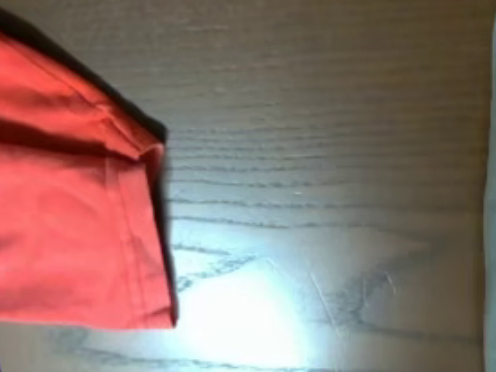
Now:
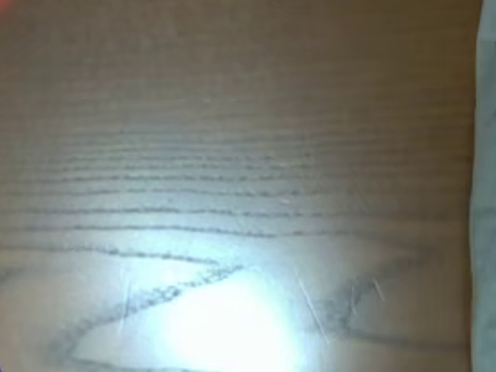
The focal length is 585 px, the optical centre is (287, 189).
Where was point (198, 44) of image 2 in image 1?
[212, 33]
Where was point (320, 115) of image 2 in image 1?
[334, 106]
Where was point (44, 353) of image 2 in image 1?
[55, 342]
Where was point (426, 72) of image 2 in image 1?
[442, 63]
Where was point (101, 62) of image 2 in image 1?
[114, 51]
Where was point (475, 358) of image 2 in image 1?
[487, 352]
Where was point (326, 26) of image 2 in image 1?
[340, 15]
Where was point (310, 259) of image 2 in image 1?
[322, 251]
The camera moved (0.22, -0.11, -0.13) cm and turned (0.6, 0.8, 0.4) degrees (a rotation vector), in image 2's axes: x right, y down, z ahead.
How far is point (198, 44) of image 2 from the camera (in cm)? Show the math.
Match in image 1: (212, 33)
Lens distortion: small
With the camera's turn undone = (212, 33) rotated by (-0.6, -0.8, -0.4) degrees = (203, 40)
Disparity in x = 203 - 198 = 5 px, too small to triangulate
Depth by eye ≈ 24.8 cm
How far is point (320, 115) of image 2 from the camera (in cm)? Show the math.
Match in image 1: (334, 106)
Lens distortion: small
With the camera's turn undone = (334, 106) rotated by (-0.6, -0.8, -0.4) degrees = (325, 112)
Disparity in x = 325 - 320 = 5 px, too small to triangulate
Depth by eye ≈ 25.7 cm
